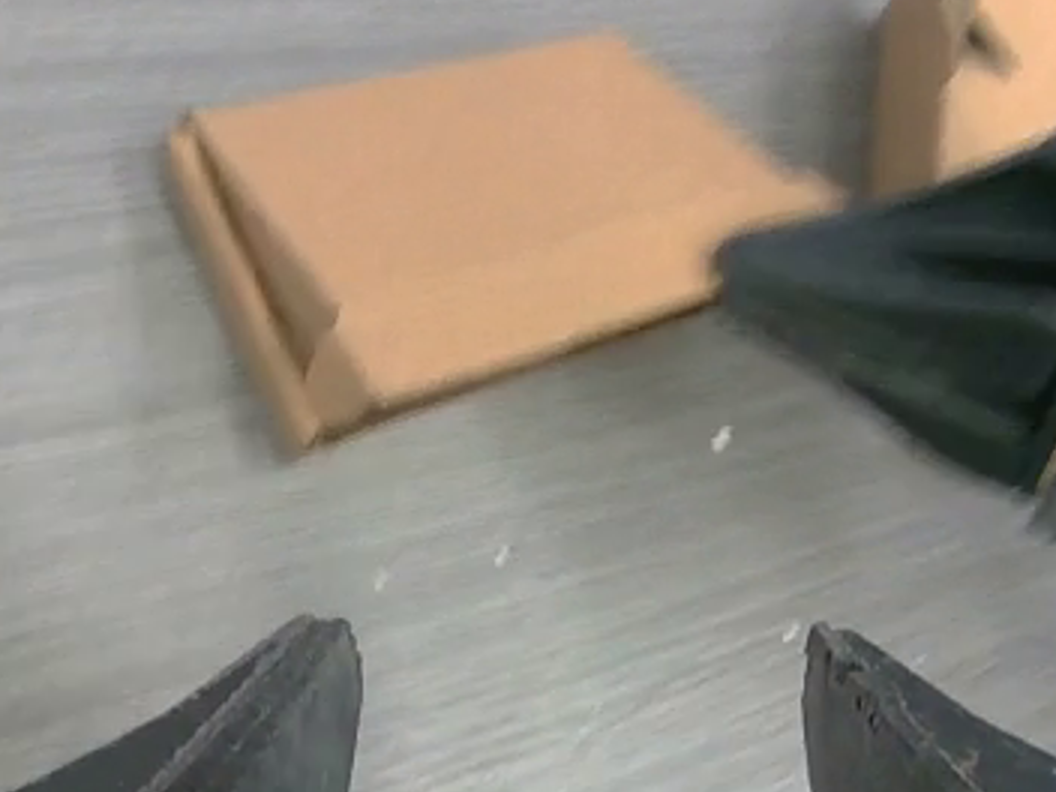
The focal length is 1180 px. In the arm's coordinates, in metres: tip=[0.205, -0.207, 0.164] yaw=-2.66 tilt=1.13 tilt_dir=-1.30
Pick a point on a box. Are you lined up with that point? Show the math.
Box: pixel (418, 235)
Where the gripper would land if lowered vertically: (323, 699)
Gap right in the image ≈ 0.003 m
Gap up in the image ≈ 0.097 m
Image right, in the arm's axes = (cos(yaw), sin(yaw)) = (cos(-2.66), sin(-2.66)) = (-0.886, -0.463)
Image up, in the arm's axes = (-sin(yaw), cos(yaw)) = (0.463, -0.886)
Move = gap right · image right + gap up · image up = 0.003 · (-0.886, -0.463) + 0.097 · (0.463, -0.886) = (0.042, -0.087) m
New position = tip + move = (0.205, -0.207) + (0.042, -0.087) = (0.247, -0.294) m
Distance to move = √(0.042² + (-0.087)²) = 0.097 m
Lined up (within 0.02 m)? 0.097 ≥ 0.02, so no
